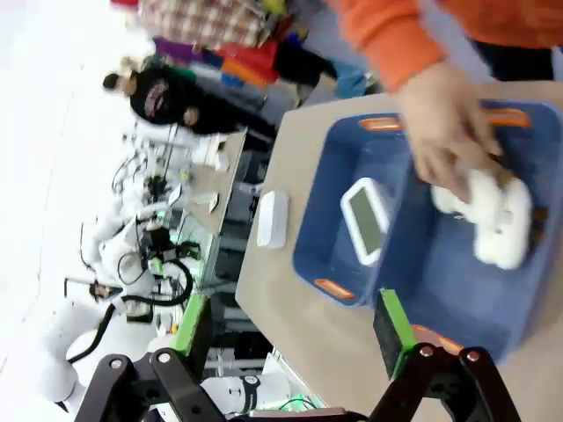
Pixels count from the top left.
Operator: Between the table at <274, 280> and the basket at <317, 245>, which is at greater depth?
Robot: table
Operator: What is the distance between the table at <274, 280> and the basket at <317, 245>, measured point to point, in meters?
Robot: 0.248
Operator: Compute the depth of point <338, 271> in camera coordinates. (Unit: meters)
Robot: 0.572
